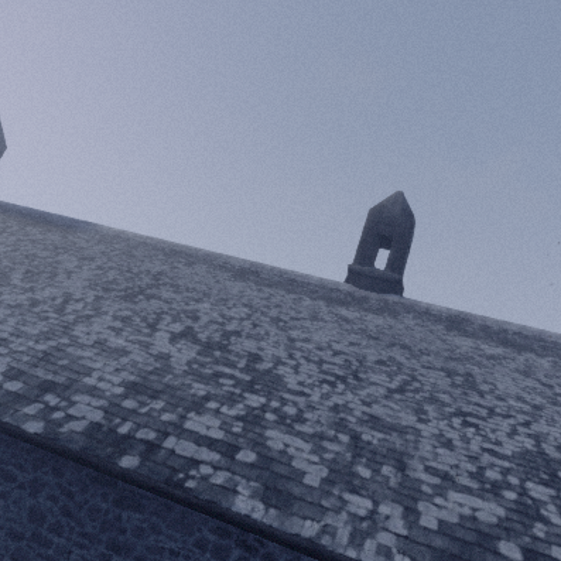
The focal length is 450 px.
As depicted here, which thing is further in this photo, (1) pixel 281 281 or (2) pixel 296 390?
(1) pixel 281 281

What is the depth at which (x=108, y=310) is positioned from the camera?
1260 centimetres

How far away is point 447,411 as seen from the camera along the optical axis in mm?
9646

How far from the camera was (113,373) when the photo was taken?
1015 centimetres

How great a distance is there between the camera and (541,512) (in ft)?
23.9

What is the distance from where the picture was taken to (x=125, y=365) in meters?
10.4

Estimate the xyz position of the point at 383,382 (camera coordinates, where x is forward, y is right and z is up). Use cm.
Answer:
(1055, 248, -242)

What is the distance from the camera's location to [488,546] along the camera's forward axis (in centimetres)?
673

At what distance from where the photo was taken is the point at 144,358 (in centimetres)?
1069

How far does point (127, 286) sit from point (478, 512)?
35.9 ft

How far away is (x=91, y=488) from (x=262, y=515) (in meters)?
3.04

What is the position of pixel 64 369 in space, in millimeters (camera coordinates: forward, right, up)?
(10212, -4543, -1907)

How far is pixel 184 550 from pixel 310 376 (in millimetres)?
4348

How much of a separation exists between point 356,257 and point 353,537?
9.86 meters

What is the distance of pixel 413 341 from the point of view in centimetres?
1248

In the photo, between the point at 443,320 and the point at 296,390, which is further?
the point at 443,320

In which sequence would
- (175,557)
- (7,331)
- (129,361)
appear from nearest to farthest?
1. (175,557)
2. (129,361)
3. (7,331)

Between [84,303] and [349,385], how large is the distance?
752 cm

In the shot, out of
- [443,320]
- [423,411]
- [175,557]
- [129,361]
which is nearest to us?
[175,557]

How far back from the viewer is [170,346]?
11.2 meters

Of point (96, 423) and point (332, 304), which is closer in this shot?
point (96, 423)

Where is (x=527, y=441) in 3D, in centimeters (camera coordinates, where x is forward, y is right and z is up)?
(886, 508, -332)

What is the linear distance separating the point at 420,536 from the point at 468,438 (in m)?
2.71
